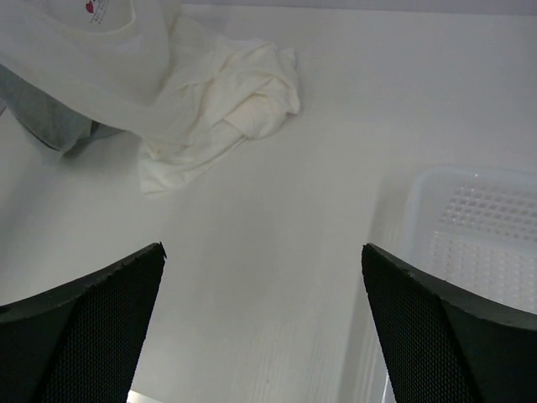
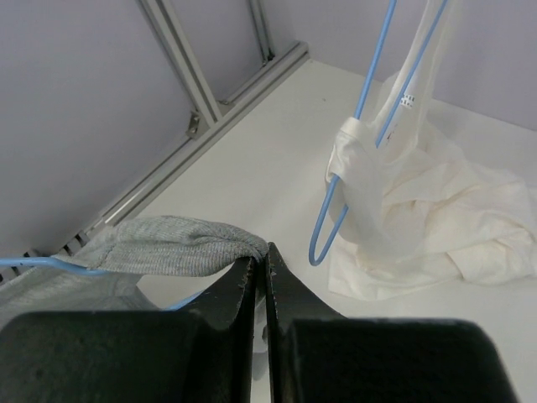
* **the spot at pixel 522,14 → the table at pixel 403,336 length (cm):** 61.8
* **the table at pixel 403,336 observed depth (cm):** 3.3
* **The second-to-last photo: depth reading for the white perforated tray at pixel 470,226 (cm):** 39.6
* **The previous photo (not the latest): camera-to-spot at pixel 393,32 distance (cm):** 57.7
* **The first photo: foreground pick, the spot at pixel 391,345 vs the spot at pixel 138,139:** spot at pixel 391,345
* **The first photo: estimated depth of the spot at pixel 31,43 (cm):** 27.8
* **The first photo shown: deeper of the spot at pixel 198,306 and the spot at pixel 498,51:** spot at pixel 498,51
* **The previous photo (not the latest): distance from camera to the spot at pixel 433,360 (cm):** 8.6
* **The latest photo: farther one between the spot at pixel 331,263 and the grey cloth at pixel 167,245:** spot at pixel 331,263
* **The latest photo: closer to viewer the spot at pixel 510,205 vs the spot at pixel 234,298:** spot at pixel 234,298
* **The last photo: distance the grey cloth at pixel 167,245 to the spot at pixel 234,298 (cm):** 5.3
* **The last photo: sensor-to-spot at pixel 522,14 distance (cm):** 46.1
